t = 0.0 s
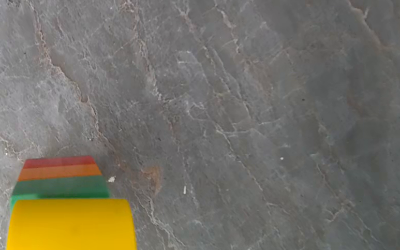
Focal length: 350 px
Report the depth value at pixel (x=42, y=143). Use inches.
8.5 inches
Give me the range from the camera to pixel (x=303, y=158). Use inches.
11.3 inches
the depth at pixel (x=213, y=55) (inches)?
10.1 inches
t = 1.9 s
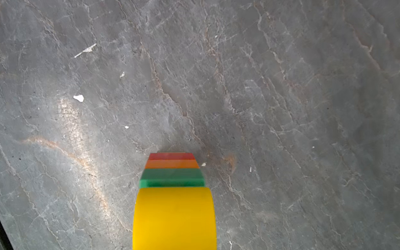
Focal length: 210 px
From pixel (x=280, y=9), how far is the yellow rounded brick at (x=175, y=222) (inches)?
8.9 inches
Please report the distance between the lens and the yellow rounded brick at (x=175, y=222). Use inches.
3.1 inches
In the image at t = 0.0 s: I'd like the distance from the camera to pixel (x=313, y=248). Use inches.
11.8 inches
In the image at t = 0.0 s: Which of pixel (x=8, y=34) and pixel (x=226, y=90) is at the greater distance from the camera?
Pixel (x=226, y=90)
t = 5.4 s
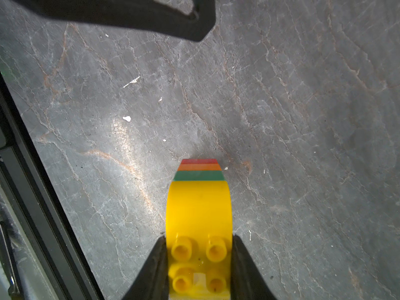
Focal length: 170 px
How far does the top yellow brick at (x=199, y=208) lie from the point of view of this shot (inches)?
3.3 inches
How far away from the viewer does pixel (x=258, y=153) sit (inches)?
9.0 inches
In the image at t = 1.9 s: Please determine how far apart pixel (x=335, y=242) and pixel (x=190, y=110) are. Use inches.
9.0 inches
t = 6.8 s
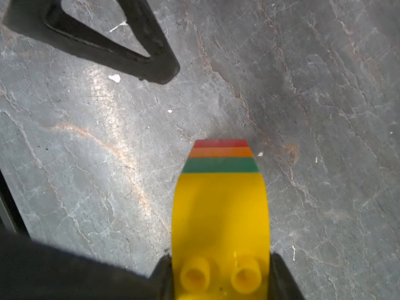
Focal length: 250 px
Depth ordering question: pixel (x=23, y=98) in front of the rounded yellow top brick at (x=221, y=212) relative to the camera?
No
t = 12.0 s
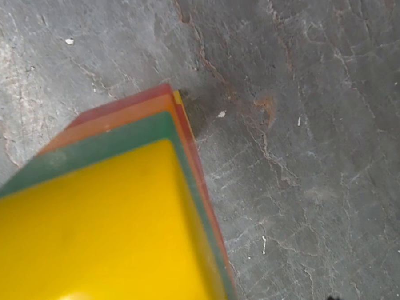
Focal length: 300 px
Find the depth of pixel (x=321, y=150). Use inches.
7.9 inches
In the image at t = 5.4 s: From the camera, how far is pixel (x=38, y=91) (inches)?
8.6 inches
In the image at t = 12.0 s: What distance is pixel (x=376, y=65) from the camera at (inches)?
7.3 inches
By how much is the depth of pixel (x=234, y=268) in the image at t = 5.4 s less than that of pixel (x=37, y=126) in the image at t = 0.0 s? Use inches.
5.4 inches
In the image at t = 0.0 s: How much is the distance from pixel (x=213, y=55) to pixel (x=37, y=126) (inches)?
5.0 inches
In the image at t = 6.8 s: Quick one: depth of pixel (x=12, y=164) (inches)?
10.0 inches
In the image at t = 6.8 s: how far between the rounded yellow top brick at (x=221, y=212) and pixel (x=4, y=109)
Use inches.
9.8 inches
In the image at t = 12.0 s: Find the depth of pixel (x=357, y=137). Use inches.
7.9 inches
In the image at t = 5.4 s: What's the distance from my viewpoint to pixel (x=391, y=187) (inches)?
9.3 inches
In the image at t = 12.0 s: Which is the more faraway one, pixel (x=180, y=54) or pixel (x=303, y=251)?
Pixel (x=303, y=251)
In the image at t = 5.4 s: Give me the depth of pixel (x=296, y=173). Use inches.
9.2 inches
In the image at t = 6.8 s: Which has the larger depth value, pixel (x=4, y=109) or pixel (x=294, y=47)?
Pixel (x=4, y=109)
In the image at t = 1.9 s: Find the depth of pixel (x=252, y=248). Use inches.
10.0 inches
